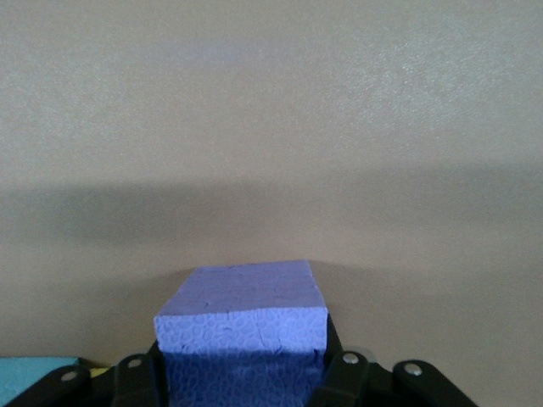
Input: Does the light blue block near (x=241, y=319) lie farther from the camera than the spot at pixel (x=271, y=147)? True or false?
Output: false
